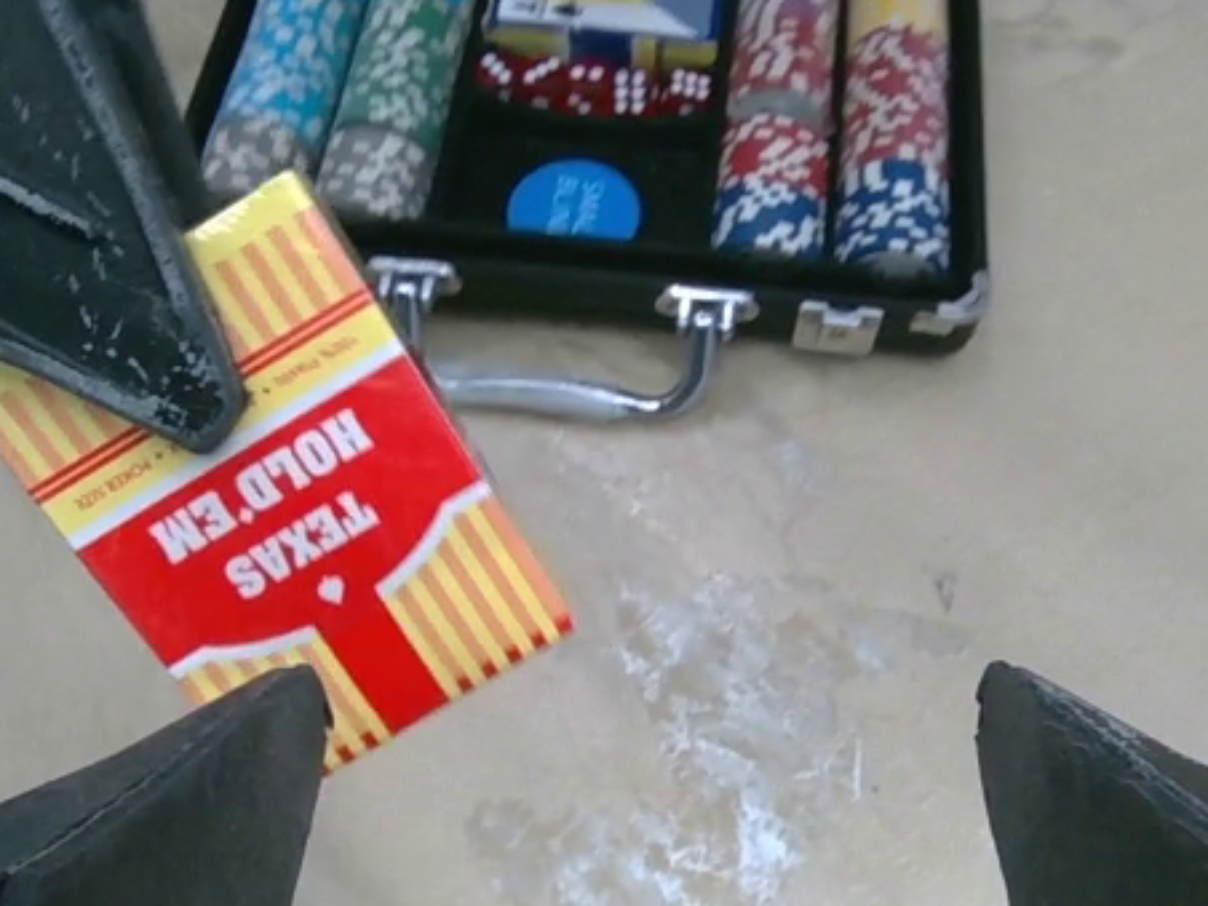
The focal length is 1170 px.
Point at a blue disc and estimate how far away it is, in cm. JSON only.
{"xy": [573, 201], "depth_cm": 44.1}
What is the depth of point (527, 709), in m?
0.371
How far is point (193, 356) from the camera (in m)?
0.180
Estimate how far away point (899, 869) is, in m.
0.351
